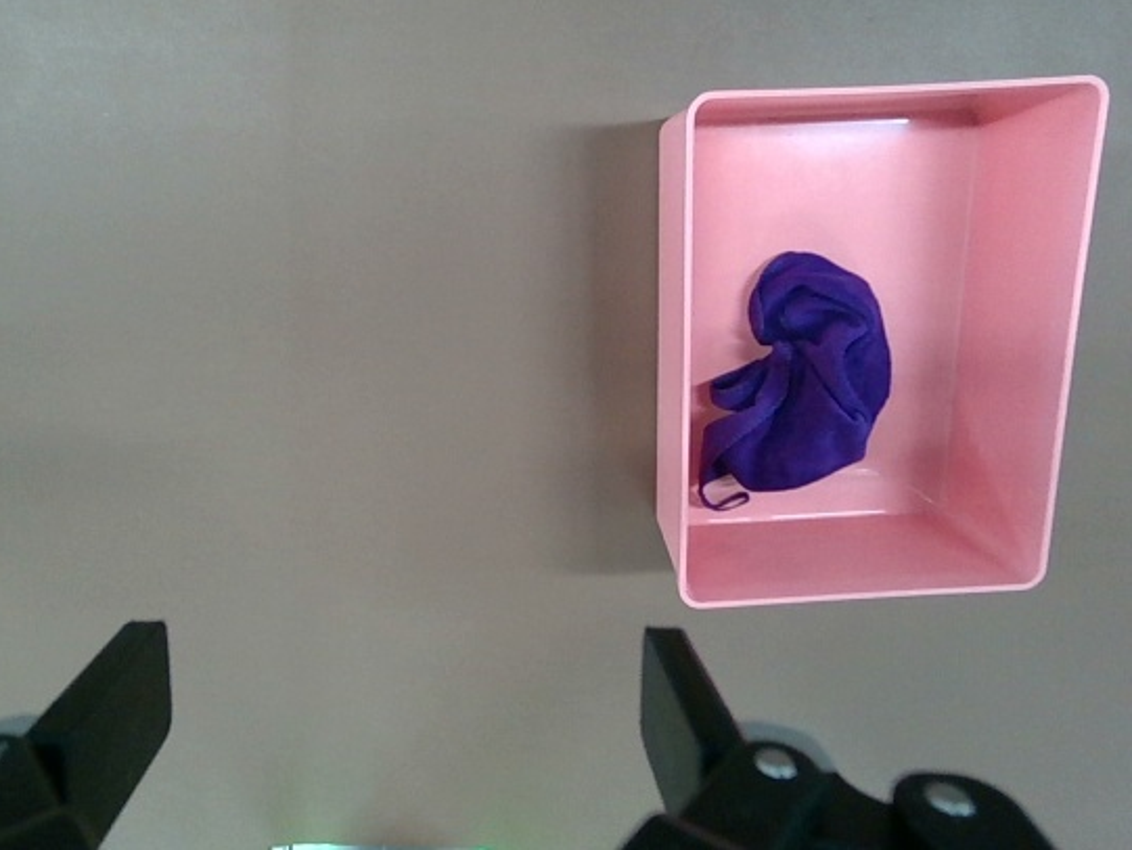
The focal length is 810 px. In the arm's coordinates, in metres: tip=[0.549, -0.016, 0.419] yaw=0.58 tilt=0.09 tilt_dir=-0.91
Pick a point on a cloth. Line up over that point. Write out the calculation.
Cloth: at (804, 405)
Where the gripper would land: (442, 316)
Error right in the image ≈ 0.243 m
Error up in the image ≈ -0.055 m
Image right, in the arm's axes = (cos(yaw), sin(yaw)) = (cos(0.58), sin(0.58)) = (0.836, 0.548)
Image up, in the arm's axes = (-sin(yaw), cos(yaw)) = (-0.548, 0.836)
Move = error right × image right + error up × image up = 0.243 × (0.836, 0.548) + (-0.055) × (-0.548, 0.836) = (0.233, 0.087) m
Goal = tip + move = (0.549, -0.016) + (0.233, 0.087) = (0.782, 0.071) m
Length of the move = √(0.233² + 0.087²) = 0.249 m
Lined up before moving (within 0.02 m)? 0.249 ≥ 0.02, so no
